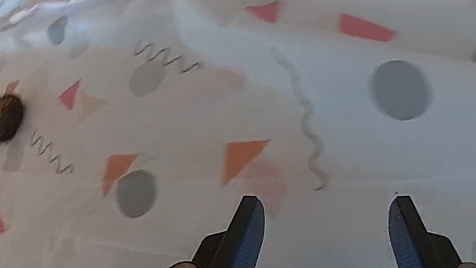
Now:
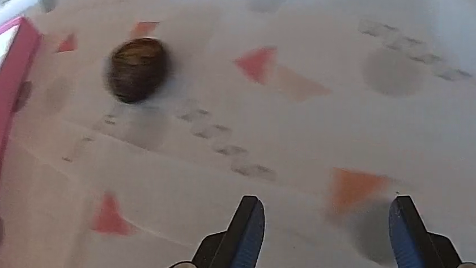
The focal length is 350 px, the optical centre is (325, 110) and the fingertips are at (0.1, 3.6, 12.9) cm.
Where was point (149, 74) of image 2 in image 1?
[9, 118]
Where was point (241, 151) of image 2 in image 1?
[59, 158]
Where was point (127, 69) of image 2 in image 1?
out of view
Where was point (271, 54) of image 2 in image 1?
[78, 86]
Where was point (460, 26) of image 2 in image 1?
[190, 28]
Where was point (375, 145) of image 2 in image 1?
[132, 134]
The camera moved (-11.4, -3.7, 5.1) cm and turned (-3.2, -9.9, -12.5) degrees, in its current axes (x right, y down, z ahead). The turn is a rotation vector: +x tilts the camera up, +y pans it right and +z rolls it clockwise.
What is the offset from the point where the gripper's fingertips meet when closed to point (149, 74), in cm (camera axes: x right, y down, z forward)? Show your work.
In image 1: (9, 118)
Lens distortion: too large to triangulate
Depth by eye ~ 19.0 cm
Right of the camera ~ -10.6 cm
Down from the camera ~ -2.2 cm
From the fingertips = (right, down, depth) - fingertips = (-10.6, -2.2, 19.0) - (0.1, 3.6, 12.9) = (-10.7, -5.8, 6.1) cm
Would the fingertips close on that exact spot? no
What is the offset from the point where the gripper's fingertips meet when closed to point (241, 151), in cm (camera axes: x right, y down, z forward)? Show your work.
In image 1: (59, 158)
Lens distortion: too large to triangulate
Depth by eye ~ 17.8 cm
Right of the camera = (x - centre x) * depth / focal length = (241 - 325) * 17.8 / 350 = -4.3 cm
Down from the camera = (y - centre y) * depth / focal length = (151 - 110) * 17.8 / 350 = 2.1 cm
From the fingertips = (right, down, depth) - fingertips = (-4.3, 2.1, 17.8) - (0.1, 3.6, 12.9) = (-4.4, -1.5, 4.9) cm
Would the fingertips close on that exact spot? no
